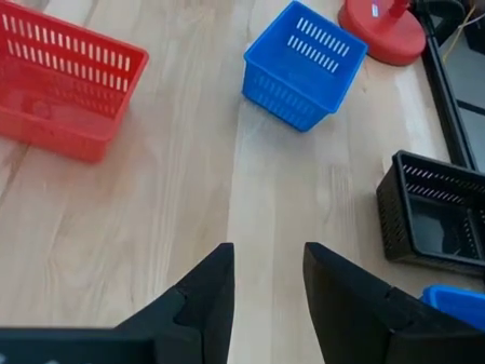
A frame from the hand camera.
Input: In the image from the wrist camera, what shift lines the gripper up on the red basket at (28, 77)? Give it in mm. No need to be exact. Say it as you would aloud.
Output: two hundred twelve millimetres left and forty-seven millimetres up
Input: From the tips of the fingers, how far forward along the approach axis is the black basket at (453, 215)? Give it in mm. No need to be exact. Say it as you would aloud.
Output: two hundred seventy-seven millimetres
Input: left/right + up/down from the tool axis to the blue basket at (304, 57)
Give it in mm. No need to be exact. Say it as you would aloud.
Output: eighty-three millimetres right and sixty-eight millimetres up
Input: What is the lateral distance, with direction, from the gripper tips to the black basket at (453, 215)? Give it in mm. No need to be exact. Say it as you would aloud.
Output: two hundred forty-four millimetres right
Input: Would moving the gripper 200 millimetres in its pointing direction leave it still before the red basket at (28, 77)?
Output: yes
